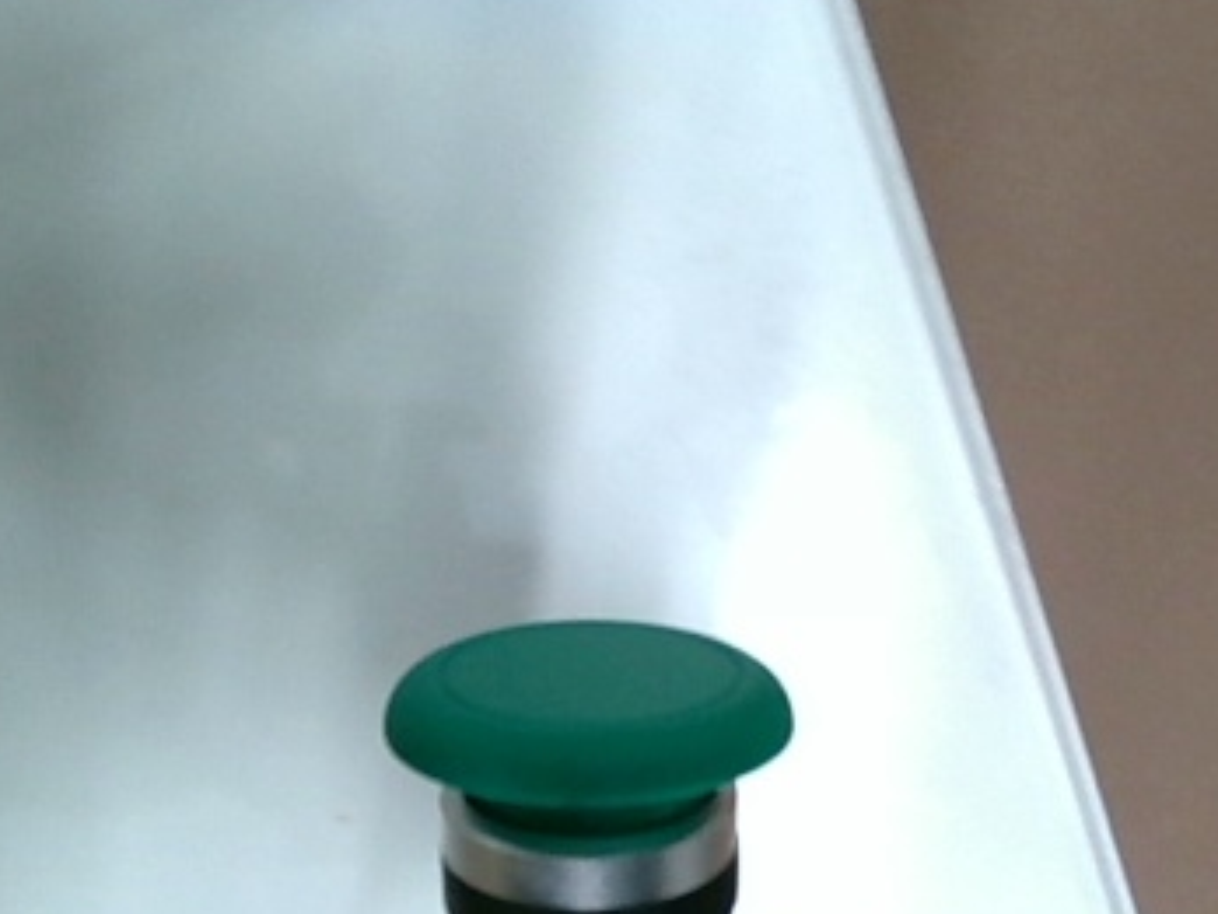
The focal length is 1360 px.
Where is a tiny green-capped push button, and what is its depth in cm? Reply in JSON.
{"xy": [586, 726], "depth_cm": 13.3}
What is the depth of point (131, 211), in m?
0.238
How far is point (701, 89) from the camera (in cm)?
24.6
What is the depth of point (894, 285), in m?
0.254
